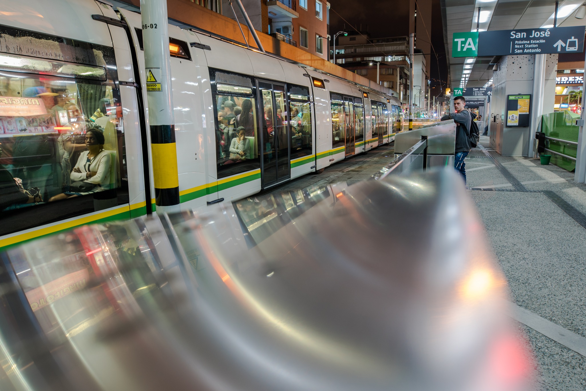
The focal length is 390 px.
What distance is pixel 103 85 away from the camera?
464 cm

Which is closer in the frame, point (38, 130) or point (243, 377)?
point (243, 377)

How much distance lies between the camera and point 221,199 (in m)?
6.98

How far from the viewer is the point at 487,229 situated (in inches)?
212

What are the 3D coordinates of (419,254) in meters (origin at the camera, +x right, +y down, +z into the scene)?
(0.58, 0.27, 1.79)

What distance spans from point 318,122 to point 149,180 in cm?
778

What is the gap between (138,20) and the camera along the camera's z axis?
531 centimetres

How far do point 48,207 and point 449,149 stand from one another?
22.2ft

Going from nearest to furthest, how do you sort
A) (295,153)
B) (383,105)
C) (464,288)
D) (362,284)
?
1. (362,284)
2. (464,288)
3. (295,153)
4. (383,105)

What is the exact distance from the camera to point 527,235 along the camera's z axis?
5.11 m

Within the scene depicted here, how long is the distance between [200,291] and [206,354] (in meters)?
0.28

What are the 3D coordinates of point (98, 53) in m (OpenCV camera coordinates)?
(-2.27, -1.66, 4.59)

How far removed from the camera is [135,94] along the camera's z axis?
5.03m

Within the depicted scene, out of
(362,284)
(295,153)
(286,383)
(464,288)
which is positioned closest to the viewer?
(286,383)

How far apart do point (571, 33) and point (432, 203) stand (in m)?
12.6

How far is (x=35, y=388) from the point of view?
80cm

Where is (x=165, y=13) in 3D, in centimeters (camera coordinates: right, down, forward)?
(-148, -211, 457)

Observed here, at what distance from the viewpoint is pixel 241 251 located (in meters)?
1.60

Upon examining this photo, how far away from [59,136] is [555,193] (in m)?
8.65

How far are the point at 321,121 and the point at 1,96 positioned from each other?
958 centimetres

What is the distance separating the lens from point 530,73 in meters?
14.3

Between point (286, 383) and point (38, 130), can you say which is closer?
point (286, 383)

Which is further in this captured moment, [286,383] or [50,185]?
[50,185]
